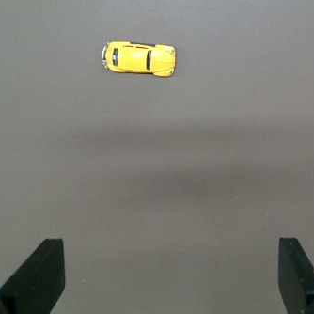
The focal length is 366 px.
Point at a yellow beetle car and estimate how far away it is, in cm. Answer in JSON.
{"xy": [139, 58], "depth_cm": 54.8}
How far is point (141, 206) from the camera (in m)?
0.616
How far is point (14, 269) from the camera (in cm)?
63.0
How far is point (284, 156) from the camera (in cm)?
60.4
